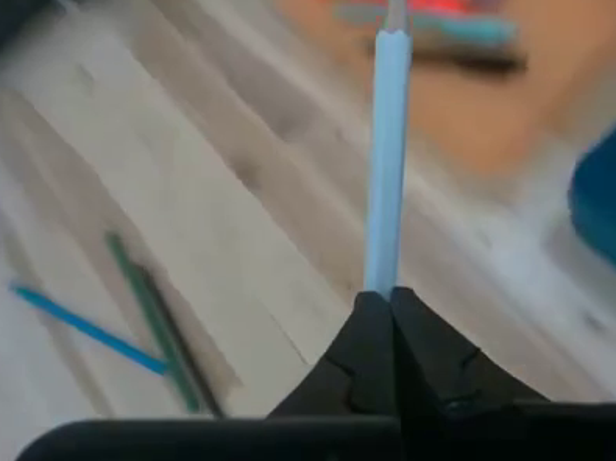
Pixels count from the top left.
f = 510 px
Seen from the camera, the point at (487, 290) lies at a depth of 31.3 centimeters.
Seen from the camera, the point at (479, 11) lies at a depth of 36.4 centimeters.
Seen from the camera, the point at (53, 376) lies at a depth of 39.2 centimeters.
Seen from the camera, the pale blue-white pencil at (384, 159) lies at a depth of 11.0 centimeters.
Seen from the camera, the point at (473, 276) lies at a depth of 31.8 centimeters.
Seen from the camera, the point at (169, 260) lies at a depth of 38.8 centimeters.
